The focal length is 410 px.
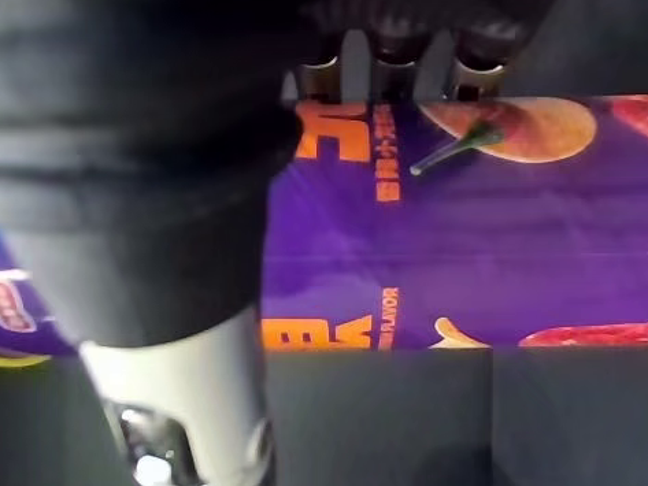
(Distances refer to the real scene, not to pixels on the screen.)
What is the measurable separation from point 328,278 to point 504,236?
0.128 ft

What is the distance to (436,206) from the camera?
0.089 metres

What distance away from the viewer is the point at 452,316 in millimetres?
94

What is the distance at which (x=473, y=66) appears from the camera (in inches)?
4.17

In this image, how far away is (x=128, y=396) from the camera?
2.50 inches

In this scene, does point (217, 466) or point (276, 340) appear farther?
point (276, 340)

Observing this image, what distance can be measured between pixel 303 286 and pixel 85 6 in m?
0.063

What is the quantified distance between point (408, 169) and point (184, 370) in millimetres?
60

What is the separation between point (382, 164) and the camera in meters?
0.091

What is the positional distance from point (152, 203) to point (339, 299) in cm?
5.3

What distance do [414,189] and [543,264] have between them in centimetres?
3.2

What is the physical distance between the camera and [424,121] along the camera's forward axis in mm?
98

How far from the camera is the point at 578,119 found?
3.86 inches

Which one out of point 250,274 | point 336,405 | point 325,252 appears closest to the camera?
point 250,274

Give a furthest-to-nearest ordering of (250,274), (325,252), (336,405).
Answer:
(336,405) → (325,252) → (250,274)

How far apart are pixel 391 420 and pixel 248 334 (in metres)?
0.248

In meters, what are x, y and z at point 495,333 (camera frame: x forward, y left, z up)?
(0.097, -0.040, -0.021)

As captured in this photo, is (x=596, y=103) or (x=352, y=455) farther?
(x=352, y=455)

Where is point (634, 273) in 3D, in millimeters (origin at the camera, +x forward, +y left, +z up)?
(89, -68, -7)

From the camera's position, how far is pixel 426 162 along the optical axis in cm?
9.2

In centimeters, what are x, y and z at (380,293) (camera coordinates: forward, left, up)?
(9.0, -1.2, -1.1)

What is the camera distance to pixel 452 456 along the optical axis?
284mm

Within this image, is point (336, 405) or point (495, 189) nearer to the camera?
point (495, 189)
